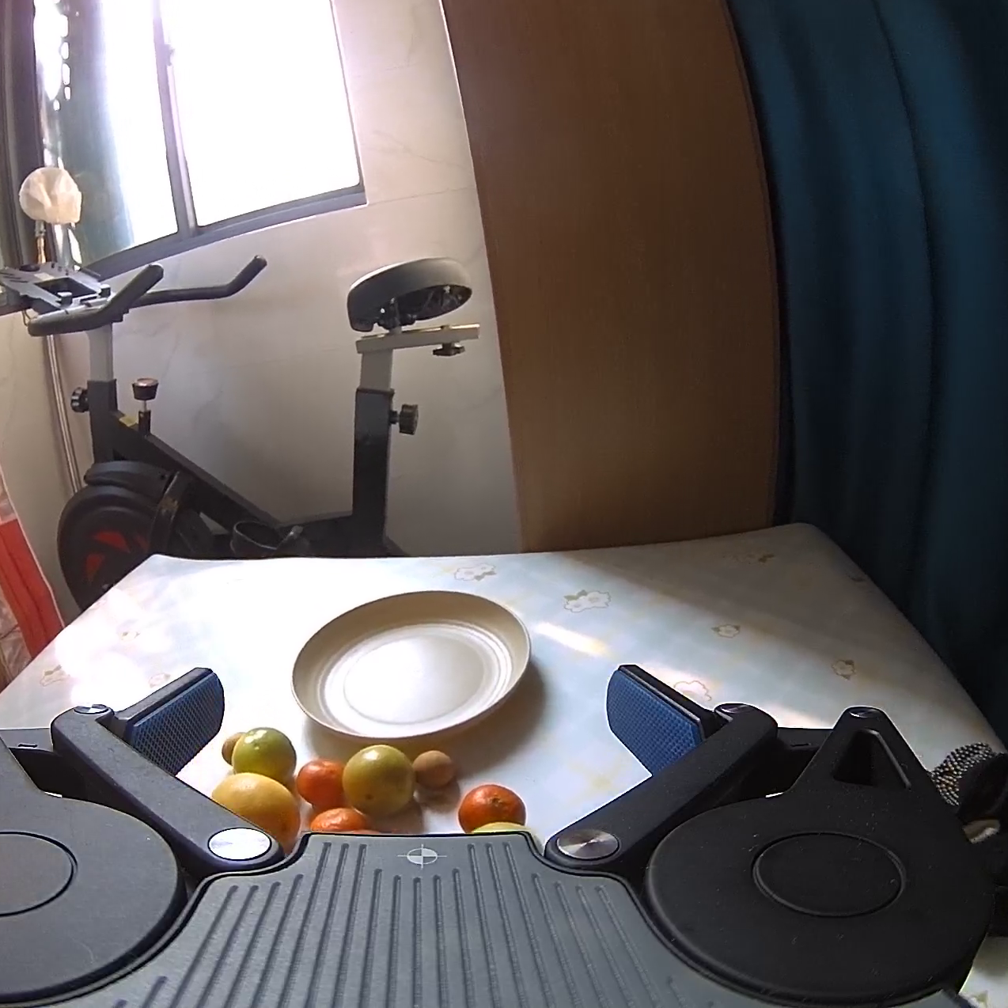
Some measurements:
Should the robot plan a narrower path for the cream plate at (422, 663) than for the yellow fruit at (378, 781)?
(A) no (B) yes
Answer: A
Is it a mistake to try to cover the cream plate at (422, 663) with a cloth cut exactly to the outline of the yellow fruit at (378, 781)?
(A) no (B) yes
Answer: B
